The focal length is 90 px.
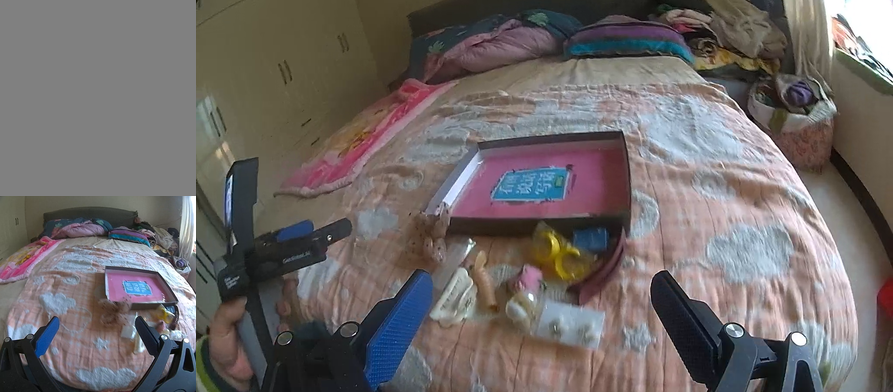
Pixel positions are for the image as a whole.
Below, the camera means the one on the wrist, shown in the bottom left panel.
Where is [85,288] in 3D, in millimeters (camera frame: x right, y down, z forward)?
(-46, -22, 354)

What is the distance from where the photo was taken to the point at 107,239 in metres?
1.055

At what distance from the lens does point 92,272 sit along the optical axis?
1.436ft

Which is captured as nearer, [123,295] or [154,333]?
[154,333]

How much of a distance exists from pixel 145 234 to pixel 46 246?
157.7 centimetres

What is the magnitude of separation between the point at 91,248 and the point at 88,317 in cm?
59.3

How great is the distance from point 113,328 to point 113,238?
1.175 m

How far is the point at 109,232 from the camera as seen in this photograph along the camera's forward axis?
1065mm

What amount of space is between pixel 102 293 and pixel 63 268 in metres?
0.272

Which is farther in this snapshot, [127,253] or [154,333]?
[127,253]

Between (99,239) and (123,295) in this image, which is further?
(99,239)

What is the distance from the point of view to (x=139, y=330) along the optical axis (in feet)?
0.316

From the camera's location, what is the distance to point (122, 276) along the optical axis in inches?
16.92

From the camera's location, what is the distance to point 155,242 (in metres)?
1.271

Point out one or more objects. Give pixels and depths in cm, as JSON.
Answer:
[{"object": "scrunchie", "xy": [112, 305], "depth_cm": 25.4}]

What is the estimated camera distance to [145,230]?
4.063 feet

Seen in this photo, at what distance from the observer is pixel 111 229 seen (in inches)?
44.10

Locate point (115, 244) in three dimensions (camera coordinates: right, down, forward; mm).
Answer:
(183, -513, 867)
